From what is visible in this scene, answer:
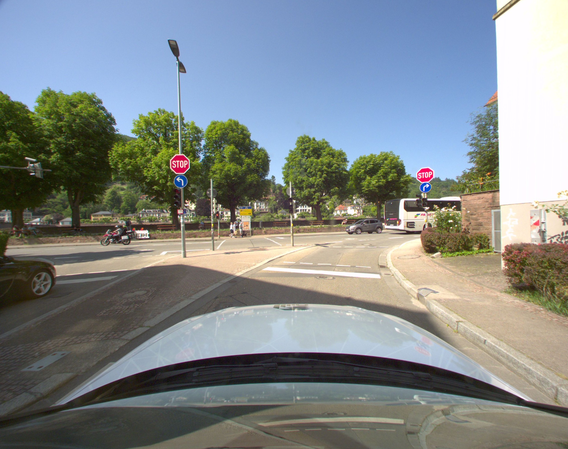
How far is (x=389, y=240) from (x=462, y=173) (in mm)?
6225

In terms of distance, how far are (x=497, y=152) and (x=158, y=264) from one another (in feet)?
38.1

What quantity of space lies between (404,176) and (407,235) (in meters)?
18.9

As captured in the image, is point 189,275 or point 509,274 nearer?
point 509,274

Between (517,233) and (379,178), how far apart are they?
126ft

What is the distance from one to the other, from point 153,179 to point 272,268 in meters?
23.2

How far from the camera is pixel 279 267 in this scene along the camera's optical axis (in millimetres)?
7525

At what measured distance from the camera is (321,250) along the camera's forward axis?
1160 cm

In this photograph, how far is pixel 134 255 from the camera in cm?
1188

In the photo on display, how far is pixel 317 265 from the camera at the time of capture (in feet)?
25.4

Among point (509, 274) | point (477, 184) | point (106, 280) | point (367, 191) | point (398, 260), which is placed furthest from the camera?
point (367, 191)

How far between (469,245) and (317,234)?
18043mm

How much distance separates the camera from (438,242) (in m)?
8.23

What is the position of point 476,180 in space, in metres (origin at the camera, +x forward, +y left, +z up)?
(9.14, -8.13, 1.80)

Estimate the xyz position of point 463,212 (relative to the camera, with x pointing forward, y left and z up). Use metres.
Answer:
(9.40, -7.77, 0.46)

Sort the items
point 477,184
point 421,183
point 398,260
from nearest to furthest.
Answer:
1. point 398,260
2. point 477,184
3. point 421,183

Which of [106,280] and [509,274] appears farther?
[106,280]

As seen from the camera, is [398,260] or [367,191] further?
[367,191]

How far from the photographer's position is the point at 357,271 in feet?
22.7

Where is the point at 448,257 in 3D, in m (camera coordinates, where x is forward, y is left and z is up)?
(7.92, -5.98, -1.24)

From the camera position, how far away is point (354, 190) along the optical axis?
35619 mm

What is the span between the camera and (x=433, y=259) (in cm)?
765

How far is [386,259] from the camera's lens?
905cm
